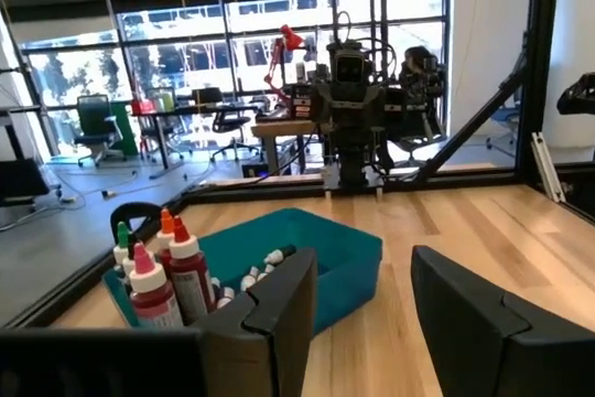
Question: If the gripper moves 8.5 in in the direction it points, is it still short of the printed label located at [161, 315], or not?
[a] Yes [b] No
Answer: [b] No

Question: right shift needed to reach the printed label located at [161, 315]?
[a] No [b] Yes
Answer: [a] No

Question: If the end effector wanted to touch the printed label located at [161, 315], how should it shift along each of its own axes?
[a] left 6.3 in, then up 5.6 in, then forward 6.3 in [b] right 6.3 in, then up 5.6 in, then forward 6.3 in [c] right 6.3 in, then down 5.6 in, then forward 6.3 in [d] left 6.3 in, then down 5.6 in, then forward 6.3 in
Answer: [d] left 6.3 in, then down 5.6 in, then forward 6.3 in

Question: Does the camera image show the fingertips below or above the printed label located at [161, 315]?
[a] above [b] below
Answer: [a] above

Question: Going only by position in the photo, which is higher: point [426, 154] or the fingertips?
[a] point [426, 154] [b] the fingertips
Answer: [a] point [426, 154]

